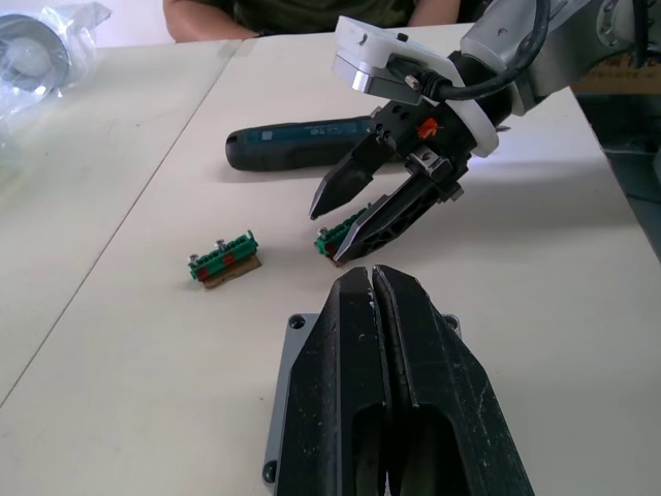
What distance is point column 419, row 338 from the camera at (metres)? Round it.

About 0.07 metres from the camera.

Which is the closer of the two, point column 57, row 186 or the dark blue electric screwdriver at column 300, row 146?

The dark blue electric screwdriver at column 300, row 146, by the look of it.

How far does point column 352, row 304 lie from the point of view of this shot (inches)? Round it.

3 inches.

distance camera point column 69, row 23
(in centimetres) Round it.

The depth is 49 centimetres.

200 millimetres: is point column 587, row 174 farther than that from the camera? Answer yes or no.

Yes.

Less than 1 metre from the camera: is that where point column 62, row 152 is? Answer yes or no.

Yes.

